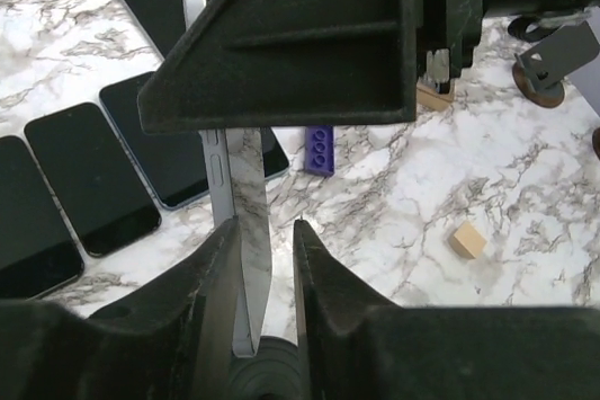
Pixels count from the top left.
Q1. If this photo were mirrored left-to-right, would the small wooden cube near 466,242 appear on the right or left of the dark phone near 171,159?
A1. Left.

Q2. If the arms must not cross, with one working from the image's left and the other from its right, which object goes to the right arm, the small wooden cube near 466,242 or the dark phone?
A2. The small wooden cube.

